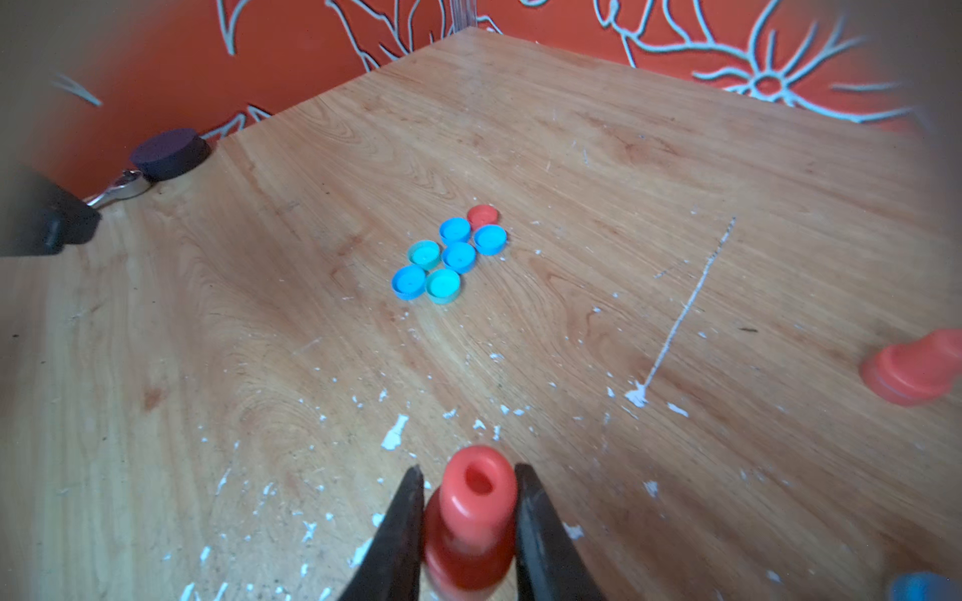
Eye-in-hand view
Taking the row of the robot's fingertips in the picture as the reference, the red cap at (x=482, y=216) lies above it.
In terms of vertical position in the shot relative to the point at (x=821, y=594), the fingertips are further up.
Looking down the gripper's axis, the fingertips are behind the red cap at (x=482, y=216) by 224mm.
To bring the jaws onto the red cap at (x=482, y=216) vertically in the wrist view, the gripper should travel 14mm up.
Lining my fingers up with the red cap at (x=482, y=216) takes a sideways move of 7mm to the right.
